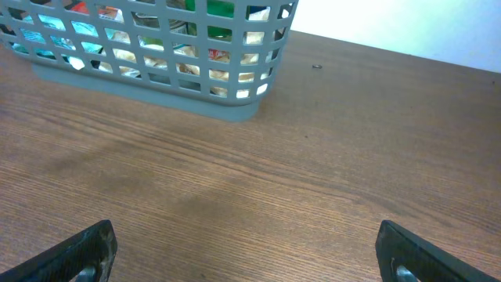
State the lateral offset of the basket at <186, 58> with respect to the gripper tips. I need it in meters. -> left by 0.067 m
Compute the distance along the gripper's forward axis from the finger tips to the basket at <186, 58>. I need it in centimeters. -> 20.8 cm
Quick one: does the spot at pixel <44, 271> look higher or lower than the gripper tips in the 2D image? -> lower
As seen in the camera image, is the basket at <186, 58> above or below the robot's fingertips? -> above
